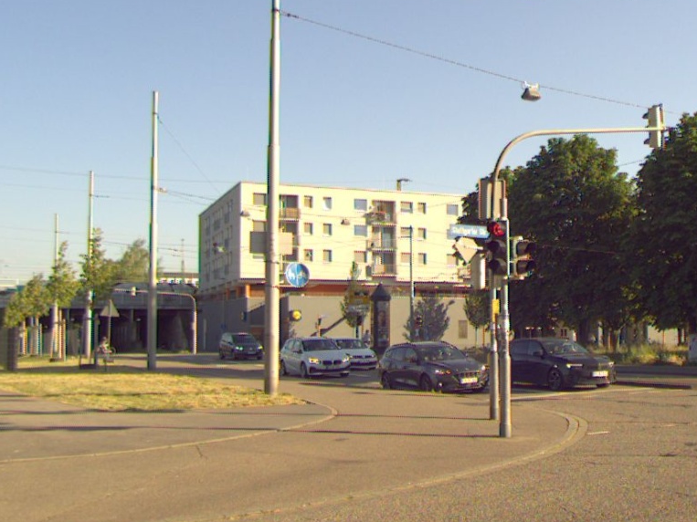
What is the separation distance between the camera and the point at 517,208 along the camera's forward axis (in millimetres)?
55632

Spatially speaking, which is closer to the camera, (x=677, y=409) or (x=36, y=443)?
(x=36, y=443)

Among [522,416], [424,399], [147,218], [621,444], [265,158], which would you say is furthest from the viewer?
[147,218]

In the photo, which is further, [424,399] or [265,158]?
[265,158]

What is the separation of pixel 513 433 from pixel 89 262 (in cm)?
2775

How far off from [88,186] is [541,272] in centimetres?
2799

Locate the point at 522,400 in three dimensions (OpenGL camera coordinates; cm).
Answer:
(368, -282, -1860)

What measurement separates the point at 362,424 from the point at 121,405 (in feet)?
17.8

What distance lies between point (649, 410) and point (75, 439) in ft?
31.3

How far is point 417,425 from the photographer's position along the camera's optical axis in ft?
45.2

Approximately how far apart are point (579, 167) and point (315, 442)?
4665 centimetres

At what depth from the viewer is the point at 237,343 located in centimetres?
5651

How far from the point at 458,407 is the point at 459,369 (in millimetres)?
7912

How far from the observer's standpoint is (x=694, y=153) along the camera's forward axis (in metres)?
46.7

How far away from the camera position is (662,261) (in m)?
49.3

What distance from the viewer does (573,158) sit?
54.2 metres

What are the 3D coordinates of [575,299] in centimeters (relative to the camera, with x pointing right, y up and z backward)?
(1435, -234, -5549)

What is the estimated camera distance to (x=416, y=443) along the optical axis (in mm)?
12099

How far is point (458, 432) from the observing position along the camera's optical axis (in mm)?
13026

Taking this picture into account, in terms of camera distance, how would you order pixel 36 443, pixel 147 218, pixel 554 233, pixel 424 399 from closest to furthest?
1. pixel 36 443
2. pixel 424 399
3. pixel 147 218
4. pixel 554 233

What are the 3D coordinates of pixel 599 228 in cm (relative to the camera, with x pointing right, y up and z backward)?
(1534, 193, -5354)

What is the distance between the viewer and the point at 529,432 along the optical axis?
13019 millimetres

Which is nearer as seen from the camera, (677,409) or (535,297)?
(677,409)
